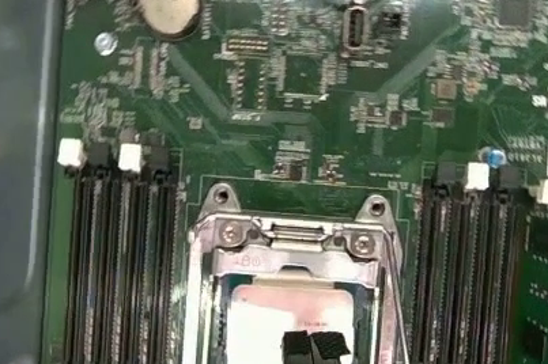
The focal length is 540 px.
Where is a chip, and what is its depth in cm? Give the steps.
Position in the image: (516, 2)
Opposite edges: (497, 9), (532, 9)
Apparent size = 532 - 497 = 35 px
Physical size ≈ 1.3 cm
Depth = focal length × physical size / apparent size = 540 × 1.3 / 35 = 20.1 cm
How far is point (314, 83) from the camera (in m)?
0.194
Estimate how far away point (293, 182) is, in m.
0.195
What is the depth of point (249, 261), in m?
0.188
